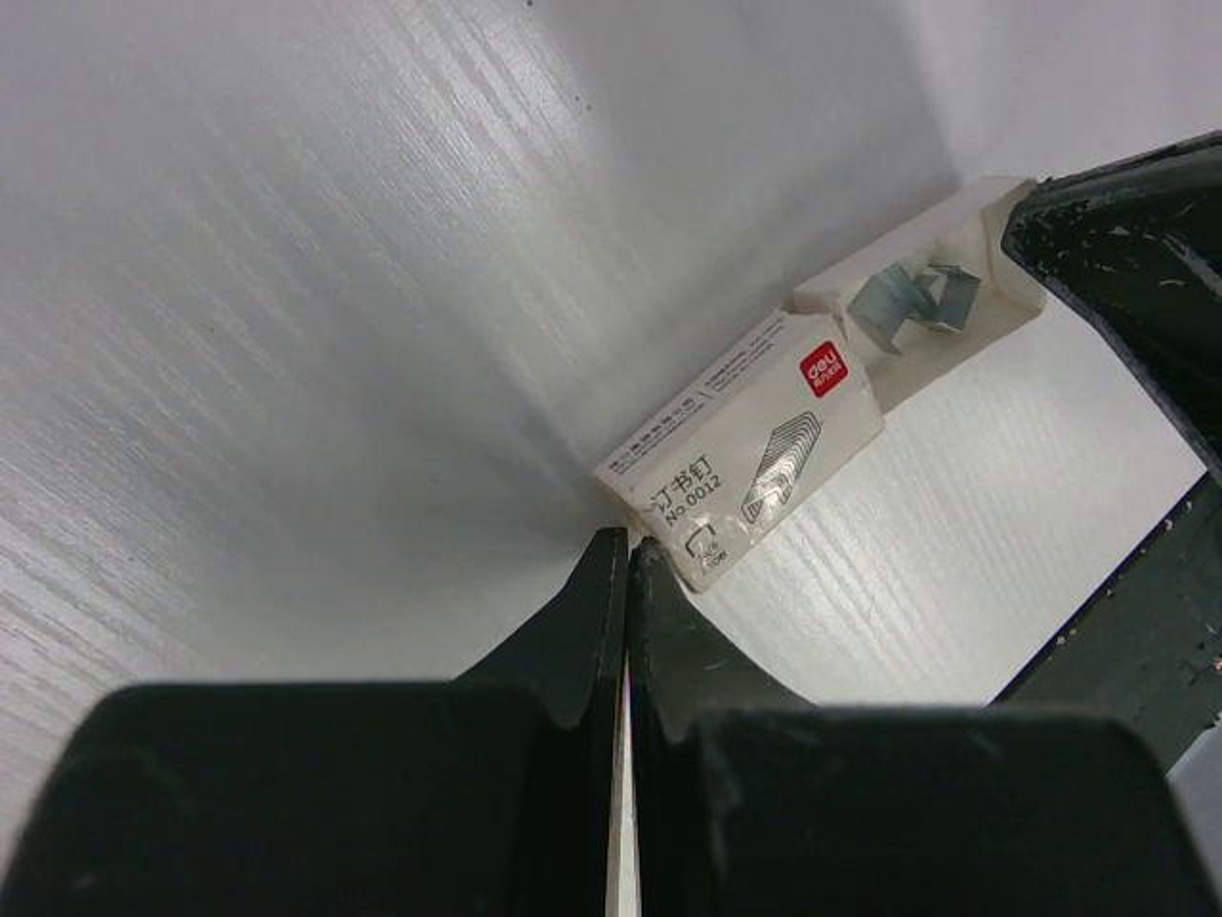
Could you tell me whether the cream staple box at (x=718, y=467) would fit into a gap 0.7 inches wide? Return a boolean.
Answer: False
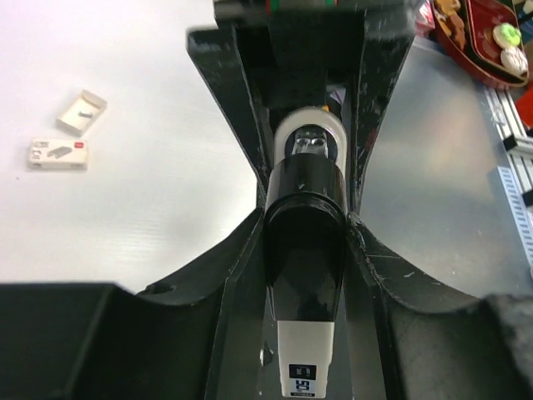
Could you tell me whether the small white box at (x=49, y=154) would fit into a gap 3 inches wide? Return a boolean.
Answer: True
